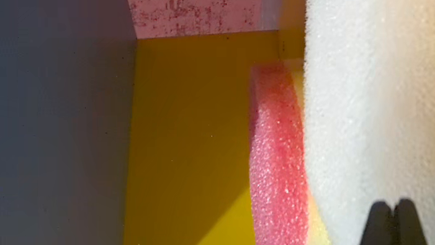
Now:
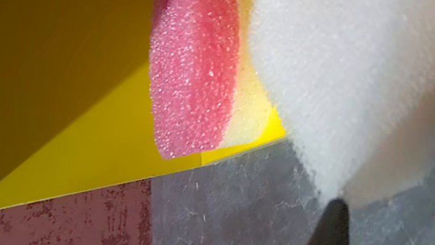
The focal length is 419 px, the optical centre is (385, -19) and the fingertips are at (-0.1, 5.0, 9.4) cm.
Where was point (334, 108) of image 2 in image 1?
[354, 220]
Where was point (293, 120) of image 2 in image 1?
[331, 228]
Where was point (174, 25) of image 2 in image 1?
[258, 151]
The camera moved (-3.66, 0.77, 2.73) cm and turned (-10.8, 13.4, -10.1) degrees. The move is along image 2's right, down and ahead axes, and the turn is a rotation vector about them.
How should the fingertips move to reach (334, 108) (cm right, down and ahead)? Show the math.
Match in image 1: (354, 220)
Lens distortion: small
With the camera's turn undone = (354, 220) rotated by (10.8, -13.4, 10.1) degrees = (225, 117)
Parallax in x = 225 - 334 = -109 px
Pixels from centre = 225 - 385 = -160 px
Depth = (focal length * move right - pixels from centre * move ahead) / parallax = (419 * (-3.66) - (-160) * 2.73) / (-109) = (-1533.54 - (-436.8)) / (-109) = -1096.74 / (-109) = 10.1 cm
Right of the camera ~ -1.2 cm
Down from the camera ~ 2.8 cm
Offset = (right, down, depth) - fingertips = (-1.2, 2.8, 10.1) - (-0.1, 5.0, 9.4) = (-1.1, -2.2, 0.7) cm
Between the fingers? no
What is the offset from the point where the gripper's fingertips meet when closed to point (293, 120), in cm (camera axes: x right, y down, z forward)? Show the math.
Match in image 1: (331, 228)
Lens distortion: small
With the camera's turn undone = (331, 228) rotated by (10.8, -13.4, 10.1) degrees = (200, 123)
Parallax in x = 200 - 293 = -93 px
Pixels from centre = 200 - 385 = -185 px
Depth = (focal length * move right - pixels from centre * move ahead) / parallax = (419 * (-3.66) - (-185) * 2.73) / (-93) = (-1533.54 - (-505.05)) / (-93) = -1028.49 / (-93) = 11.1 cm
Right of the camera ~ -2.4 cm
Down from the camera ~ 3.4 cm
Offset = (right, down, depth) - fingertips = (-2.4, 3.4, 11.1) - (-0.1, 5.0, 9.4) = (-2.3, -1.6, 1.7) cm
Between the fingers? no
